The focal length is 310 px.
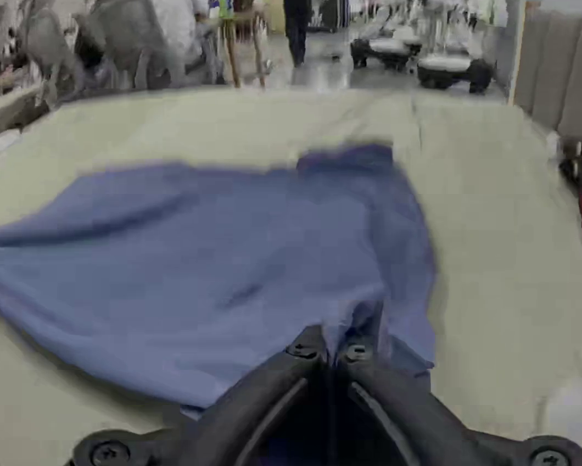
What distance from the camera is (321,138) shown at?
0.626 meters

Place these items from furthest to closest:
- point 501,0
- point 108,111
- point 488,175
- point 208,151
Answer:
point 501,0
point 108,111
point 208,151
point 488,175

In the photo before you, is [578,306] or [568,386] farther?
[578,306]

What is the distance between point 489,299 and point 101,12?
60.86 inches

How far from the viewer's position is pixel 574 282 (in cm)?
27.5

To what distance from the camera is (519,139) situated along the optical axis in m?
0.573

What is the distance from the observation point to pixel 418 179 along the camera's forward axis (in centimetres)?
47.8

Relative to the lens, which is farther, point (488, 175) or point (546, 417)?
point (488, 175)

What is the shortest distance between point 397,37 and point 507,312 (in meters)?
3.912

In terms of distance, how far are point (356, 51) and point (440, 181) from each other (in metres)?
3.387

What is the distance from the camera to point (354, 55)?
318.8cm

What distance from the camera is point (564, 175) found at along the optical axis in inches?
17.07

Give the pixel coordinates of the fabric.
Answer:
(339,329)

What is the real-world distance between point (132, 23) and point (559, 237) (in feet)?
5.069

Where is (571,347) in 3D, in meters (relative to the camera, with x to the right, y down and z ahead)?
(0.277, 0.130, 0.218)

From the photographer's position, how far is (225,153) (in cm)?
60.6

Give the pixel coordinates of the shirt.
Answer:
[210,263]

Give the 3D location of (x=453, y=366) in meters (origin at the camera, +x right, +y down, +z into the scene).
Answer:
(0.141, 0.126, 0.242)

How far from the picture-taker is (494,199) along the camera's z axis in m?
0.416
